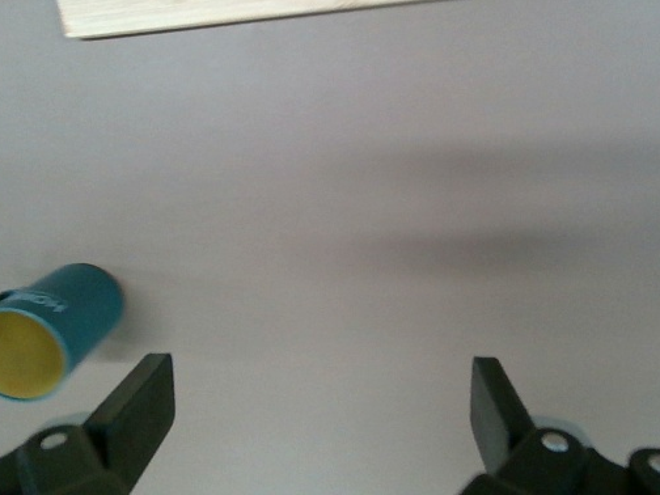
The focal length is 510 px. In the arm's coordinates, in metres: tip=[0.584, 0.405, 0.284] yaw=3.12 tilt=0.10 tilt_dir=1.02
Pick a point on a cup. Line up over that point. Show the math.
Cup: at (22, 341)
Spot straight below the gripper: (362, 186)
Gap right in the picture ~ -0.280 m
Gap up in the picture ~ -0.115 m
Picture right, in the arm's axes = (cos(yaw), sin(yaw)) = (cos(3.12), sin(3.12)) = (-1.000, 0.022)
Picture up, in the arm's axes = (-sin(yaw), cos(yaw)) = (-0.022, -1.000)
Move = gap right * picture right + gap up * picture up = -0.280 * (-1.000, 0.022) + (-0.115) * (-0.022, -1.000) = (0.283, 0.109) m
Target = tip + move = (0.584, 0.405) + (0.283, 0.109) = (0.867, 0.514) m
Length of the move = sqrt(0.283**2 + 0.109**2) = 0.303 m
Lined up before the move (within 0.02 m)? 0.303 >= 0.02, so no
